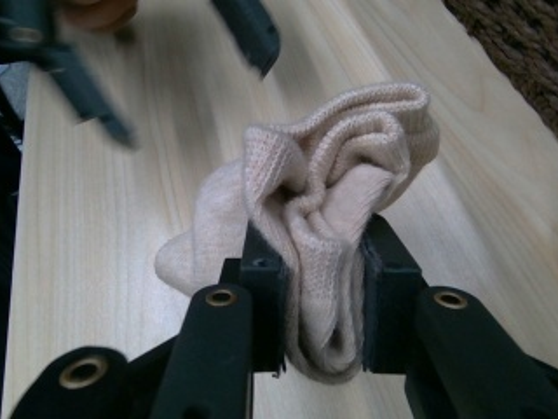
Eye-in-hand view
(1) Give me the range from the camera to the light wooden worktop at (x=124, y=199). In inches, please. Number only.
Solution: 7.5
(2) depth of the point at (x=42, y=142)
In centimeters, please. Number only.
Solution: 22.2
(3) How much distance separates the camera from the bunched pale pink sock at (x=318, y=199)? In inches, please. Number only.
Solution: 3.5
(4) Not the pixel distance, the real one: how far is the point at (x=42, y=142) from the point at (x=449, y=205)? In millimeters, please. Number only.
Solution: 223
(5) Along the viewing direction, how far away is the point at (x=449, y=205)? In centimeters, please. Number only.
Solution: 15.9
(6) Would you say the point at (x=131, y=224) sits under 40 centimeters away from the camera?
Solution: Yep.
